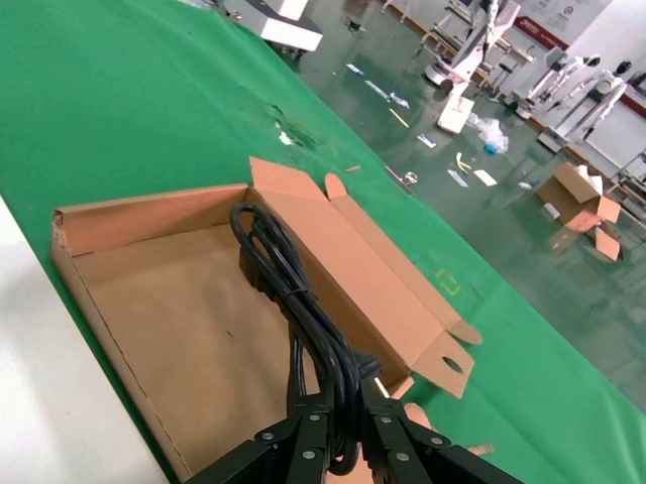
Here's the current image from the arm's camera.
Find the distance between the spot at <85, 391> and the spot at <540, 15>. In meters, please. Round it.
The vector from the spot at <85, 391> to the spot at <540, 15> has a length of 8.2 metres.
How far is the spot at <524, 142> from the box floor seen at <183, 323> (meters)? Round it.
Taking depth into account, the spot at <524, 142> and the box floor seen at <183, 323> are 6.2 metres apart.
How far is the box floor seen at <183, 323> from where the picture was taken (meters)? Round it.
The camera sees the box floor seen at <183, 323> at a depth of 0.3 metres.
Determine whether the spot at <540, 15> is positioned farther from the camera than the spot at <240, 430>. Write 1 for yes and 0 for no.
1
